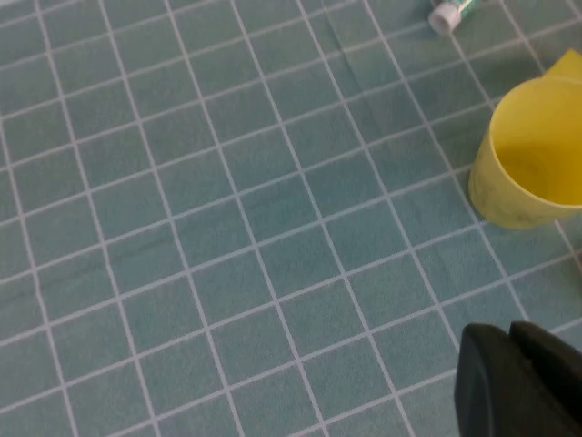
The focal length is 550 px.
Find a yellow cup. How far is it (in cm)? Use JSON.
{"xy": [526, 173], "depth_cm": 38.1}
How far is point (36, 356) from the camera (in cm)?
36.1
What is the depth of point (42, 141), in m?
0.410
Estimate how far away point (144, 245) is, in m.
0.381
